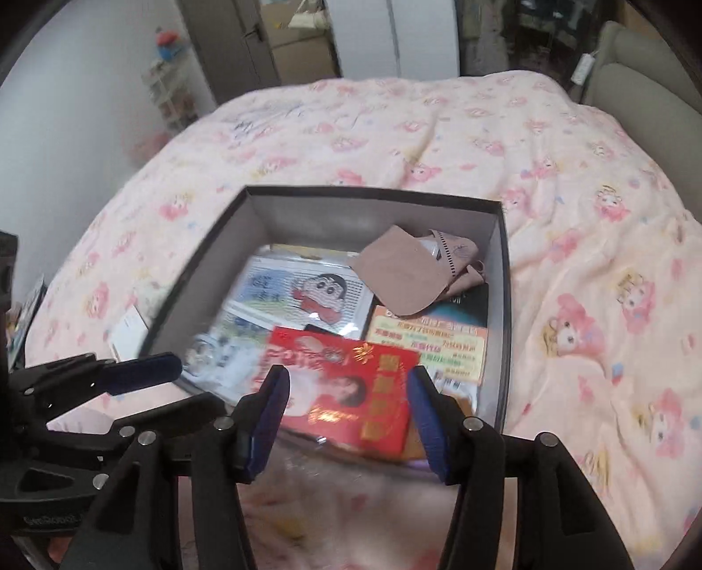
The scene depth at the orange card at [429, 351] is 8.8 inches.
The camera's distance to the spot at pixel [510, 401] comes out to 8.2 inches.
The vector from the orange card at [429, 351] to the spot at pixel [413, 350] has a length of 0.6 inches.
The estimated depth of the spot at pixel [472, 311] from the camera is 9.5 inches.
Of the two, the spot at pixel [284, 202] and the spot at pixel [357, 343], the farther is the spot at pixel [284, 202].
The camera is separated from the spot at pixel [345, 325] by 10.0 inches.
